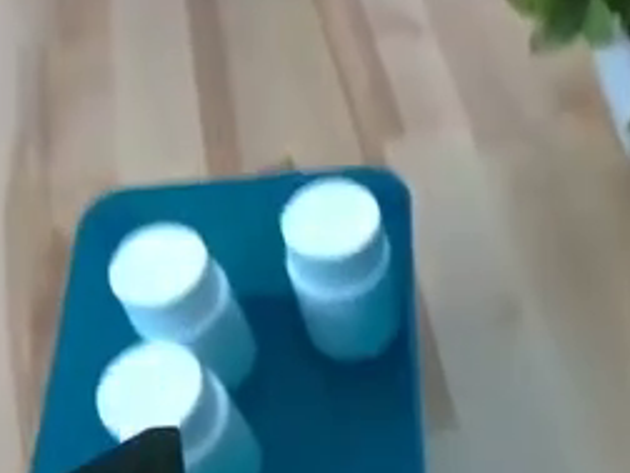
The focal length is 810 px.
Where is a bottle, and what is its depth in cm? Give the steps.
Pixel: (168, 279)
Edges: (141, 335), (227, 283)
Apparent size = √((227 − 141)² + (335 − 283)²) = 100 px
Physical size ≈ 3.6 cm
Distance = focal length × physical size ÷ apparent size = 810 × 3.6 ÷ 100 = 29.2 cm
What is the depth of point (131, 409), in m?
0.26
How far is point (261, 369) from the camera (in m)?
0.34
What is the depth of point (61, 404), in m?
0.27
